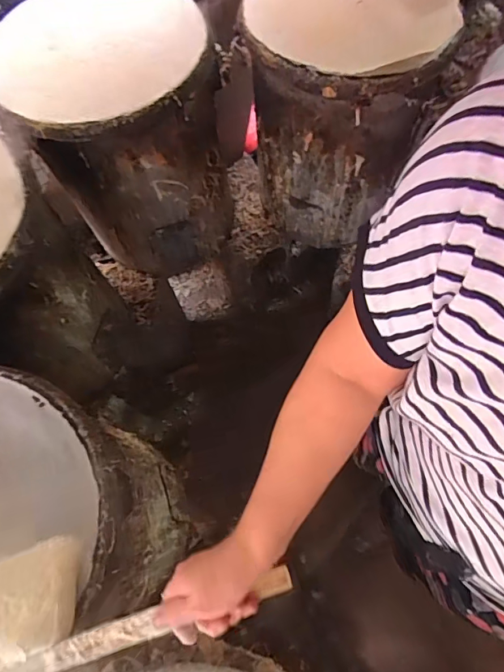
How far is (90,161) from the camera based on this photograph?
0.765m

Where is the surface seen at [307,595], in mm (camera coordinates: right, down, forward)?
(151, 691, 1189)

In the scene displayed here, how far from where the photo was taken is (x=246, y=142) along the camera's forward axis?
1679mm

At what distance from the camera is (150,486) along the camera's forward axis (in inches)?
27.94

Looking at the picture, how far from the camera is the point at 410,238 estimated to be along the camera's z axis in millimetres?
267

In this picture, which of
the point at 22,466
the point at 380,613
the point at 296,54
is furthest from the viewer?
the point at 380,613

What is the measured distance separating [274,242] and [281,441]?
84.6cm

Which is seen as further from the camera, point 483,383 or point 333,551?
point 333,551

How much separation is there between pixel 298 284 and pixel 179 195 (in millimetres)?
692

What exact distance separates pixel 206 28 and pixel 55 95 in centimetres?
28.5

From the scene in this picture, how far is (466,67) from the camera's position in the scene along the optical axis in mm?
1038

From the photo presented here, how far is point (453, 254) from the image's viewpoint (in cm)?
23.8

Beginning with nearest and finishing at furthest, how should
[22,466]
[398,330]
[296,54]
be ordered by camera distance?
[398,330]
[22,466]
[296,54]

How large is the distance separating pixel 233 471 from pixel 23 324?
804 millimetres

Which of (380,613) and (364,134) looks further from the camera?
(380,613)

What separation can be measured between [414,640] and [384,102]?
1.184 meters

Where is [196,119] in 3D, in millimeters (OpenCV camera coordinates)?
(-101, -398, 797)

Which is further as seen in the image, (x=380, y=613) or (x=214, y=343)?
(x=214, y=343)

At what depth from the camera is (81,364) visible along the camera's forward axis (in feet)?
3.065

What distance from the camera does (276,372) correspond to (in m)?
1.402

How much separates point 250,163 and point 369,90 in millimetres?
709

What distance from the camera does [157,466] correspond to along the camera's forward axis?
807 millimetres

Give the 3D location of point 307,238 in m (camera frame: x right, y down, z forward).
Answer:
(0.144, -0.254, 1.124)
